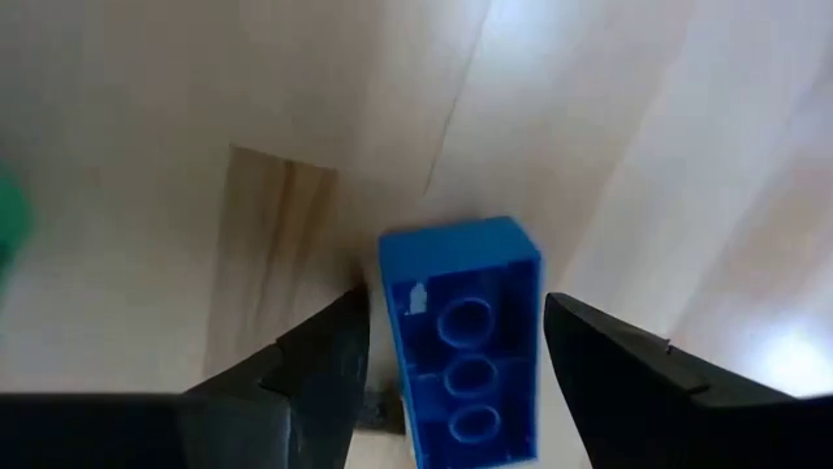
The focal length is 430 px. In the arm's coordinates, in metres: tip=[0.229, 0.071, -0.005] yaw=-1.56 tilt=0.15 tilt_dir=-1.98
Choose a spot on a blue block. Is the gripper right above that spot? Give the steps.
Blue block: at (462, 339)
Where the gripper would land: (463, 310)
Error right in the picture ≈ -0.004 m
Error up in the picture ≈ 0.005 m (measured parallel to the ground, though from here the point appears below the landing spot)
Picture right, in the arm's axes = (cos(yaw), sin(yaw)) = (cos(-1.56), sin(-1.56)) = (0.011, -1.000)
Picture up, in the arm's axes = (-sin(yaw), cos(yaw)) = (1.000, 0.011)
Move = error right * picture right + error up * picture up = -0.004 * (0.011, -1.000) + 0.005 * (1.000, 0.011) = (0.005, 0.004) m
New position = tip + move = (0.229, 0.071) + (0.005, 0.004) = (0.234, 0.075) m
Distance to move = sqrt(0.005^2 + 0.004^2) = 0.006 m
Lined up (within 0.02 m)? 0.006 < 0.02, so yes
